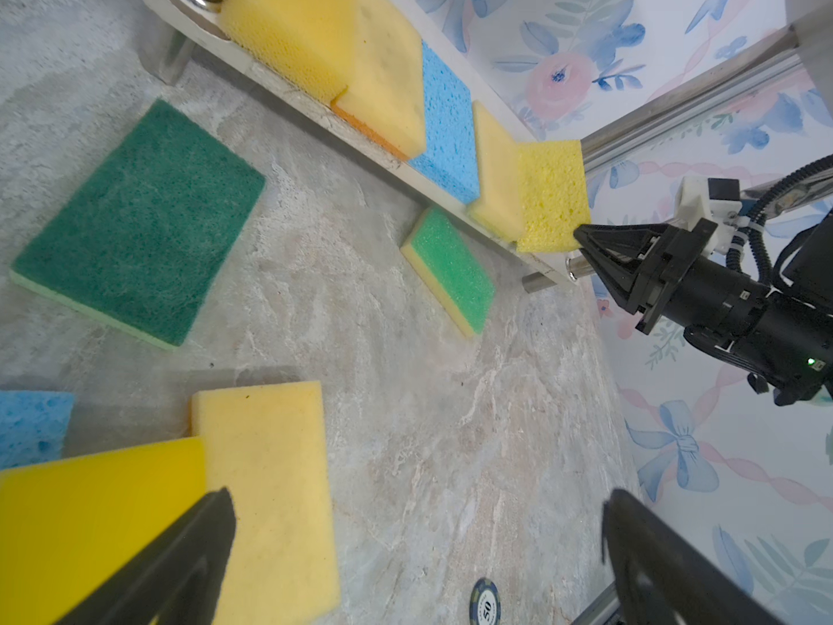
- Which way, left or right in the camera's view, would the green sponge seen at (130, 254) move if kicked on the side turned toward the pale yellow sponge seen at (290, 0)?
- Left
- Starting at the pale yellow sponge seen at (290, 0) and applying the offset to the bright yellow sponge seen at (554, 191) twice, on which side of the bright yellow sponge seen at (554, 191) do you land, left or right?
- Right
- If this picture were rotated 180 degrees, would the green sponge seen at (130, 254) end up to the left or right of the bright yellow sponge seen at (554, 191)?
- Right
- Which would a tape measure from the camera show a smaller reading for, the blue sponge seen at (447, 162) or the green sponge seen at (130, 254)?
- The green sponge
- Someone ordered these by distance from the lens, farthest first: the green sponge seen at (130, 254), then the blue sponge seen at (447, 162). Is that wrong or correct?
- Wrong
